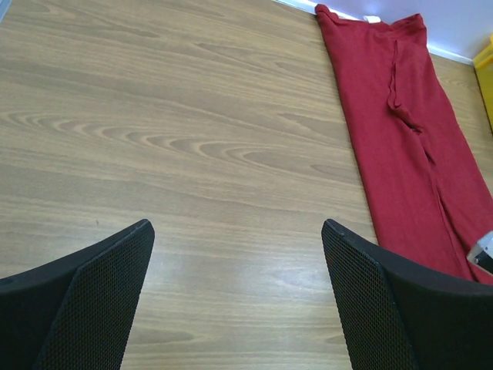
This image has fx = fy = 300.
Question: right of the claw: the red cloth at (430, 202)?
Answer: Yep

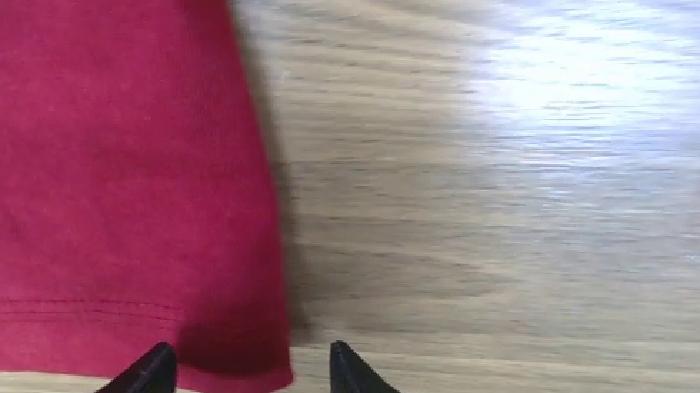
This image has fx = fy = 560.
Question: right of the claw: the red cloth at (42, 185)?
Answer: Nope

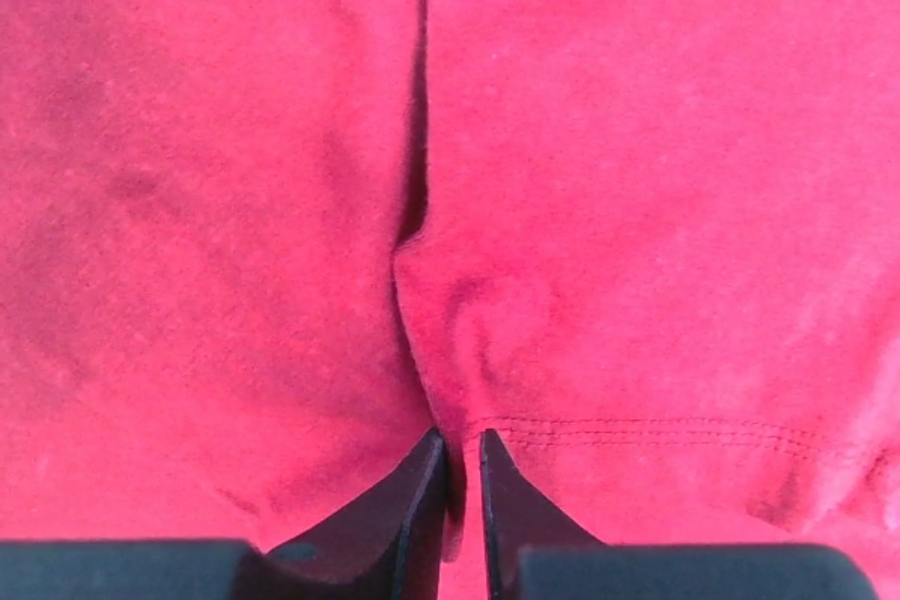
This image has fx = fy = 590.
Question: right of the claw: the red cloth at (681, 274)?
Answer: Yep

